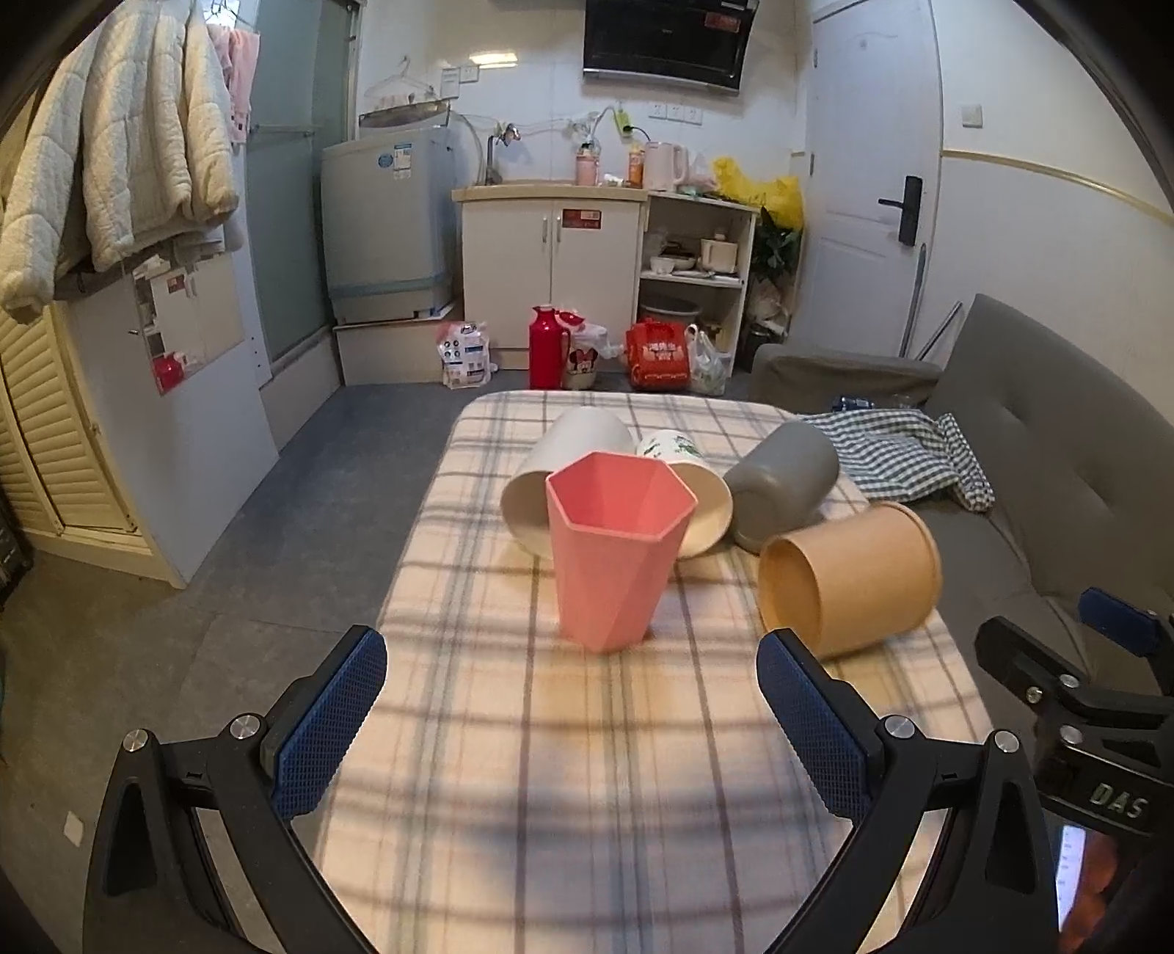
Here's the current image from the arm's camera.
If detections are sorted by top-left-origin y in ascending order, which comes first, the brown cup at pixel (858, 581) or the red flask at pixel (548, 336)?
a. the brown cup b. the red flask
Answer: b
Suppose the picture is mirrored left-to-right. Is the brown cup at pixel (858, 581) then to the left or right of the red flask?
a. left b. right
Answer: a
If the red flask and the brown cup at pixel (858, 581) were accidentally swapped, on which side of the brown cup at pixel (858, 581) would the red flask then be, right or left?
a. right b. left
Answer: a
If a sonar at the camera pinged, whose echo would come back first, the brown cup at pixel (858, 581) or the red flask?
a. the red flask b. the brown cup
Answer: b
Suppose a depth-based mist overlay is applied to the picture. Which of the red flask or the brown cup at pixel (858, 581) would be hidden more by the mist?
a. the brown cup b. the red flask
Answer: b
